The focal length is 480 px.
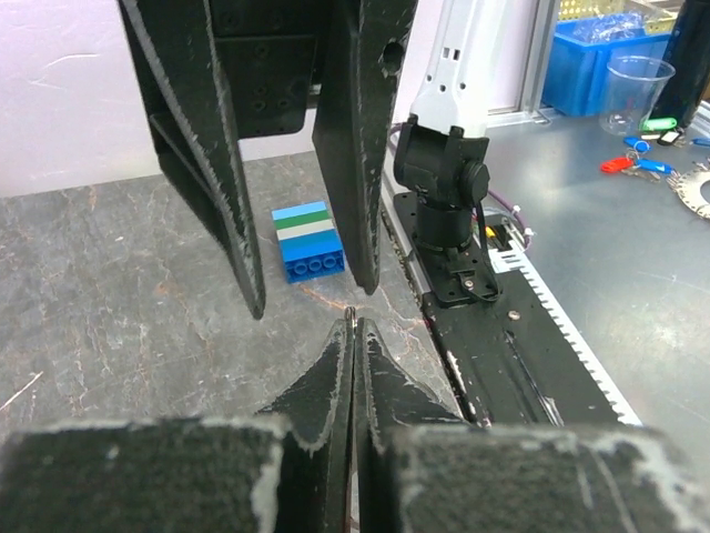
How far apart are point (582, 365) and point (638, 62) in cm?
51.8

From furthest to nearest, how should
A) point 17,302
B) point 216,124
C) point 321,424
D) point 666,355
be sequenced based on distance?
1. point 17,302
2. point 666,355
3. point 216,124
4. point 321,424

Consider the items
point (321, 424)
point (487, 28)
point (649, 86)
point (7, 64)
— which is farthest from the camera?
point (649, 86)

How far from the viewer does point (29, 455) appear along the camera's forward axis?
1.26 inches

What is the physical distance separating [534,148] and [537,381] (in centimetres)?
41.6

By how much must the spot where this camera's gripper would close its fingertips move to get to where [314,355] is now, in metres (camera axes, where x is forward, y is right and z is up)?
(0.303, -0.038, -0.065)

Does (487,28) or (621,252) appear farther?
(621,252)

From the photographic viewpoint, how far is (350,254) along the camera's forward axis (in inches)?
6.93

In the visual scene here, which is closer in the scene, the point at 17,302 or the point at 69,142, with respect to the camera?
the point at 17,302

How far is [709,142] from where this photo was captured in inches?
26.80

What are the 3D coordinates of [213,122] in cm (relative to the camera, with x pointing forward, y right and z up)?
(13.6, -4.0, 4.1)

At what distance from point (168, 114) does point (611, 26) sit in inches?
31.43

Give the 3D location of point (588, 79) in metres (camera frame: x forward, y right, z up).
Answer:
(0.718, 0.354, 0.283)

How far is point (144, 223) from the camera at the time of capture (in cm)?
62.2

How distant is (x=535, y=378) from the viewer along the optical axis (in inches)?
16.33

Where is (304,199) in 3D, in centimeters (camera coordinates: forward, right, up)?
(64.3, -6.7, 9.0)

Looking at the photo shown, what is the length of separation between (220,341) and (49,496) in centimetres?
45.8

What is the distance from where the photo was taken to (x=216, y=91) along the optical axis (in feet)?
0.439

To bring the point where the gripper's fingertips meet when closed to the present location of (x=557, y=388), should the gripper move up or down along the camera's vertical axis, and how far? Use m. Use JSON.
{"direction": "down", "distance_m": 0.085}

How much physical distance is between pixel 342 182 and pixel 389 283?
0.350m

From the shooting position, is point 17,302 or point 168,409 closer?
point 168,409

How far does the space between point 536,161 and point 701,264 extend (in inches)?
9.99

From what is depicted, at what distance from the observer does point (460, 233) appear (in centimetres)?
51.4

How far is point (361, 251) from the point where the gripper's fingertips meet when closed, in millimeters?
30

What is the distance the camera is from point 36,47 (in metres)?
0.617

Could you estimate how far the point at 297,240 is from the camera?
0.528 m

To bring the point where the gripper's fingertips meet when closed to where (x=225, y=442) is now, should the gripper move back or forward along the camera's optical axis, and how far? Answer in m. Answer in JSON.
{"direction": "back", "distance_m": 0.117}
